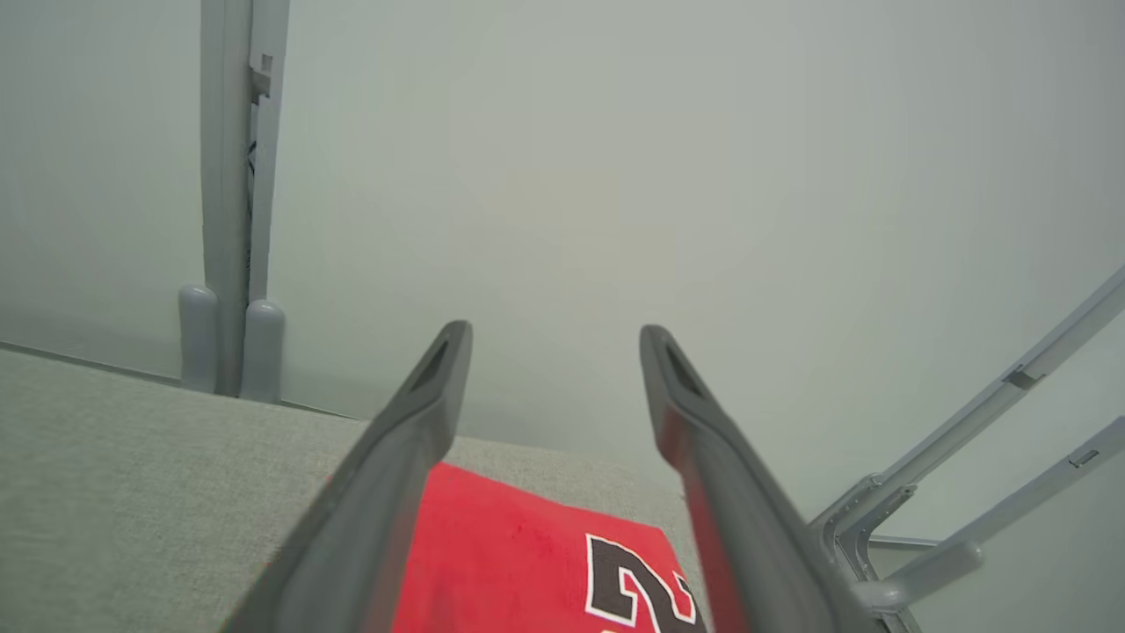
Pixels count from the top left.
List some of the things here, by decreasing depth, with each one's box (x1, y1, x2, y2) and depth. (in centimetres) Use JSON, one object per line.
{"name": "gray metal frame", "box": [811, 266, 1125, 633], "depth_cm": 78.6}
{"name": "gray metal frame", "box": [200, 0, 251, 396], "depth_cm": 35.6}
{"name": "gray metal frame", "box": [243, 0, 289, 302], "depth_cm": 35.1}
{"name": "red jersey", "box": [394, 463, 705, 633], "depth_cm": 20.8}

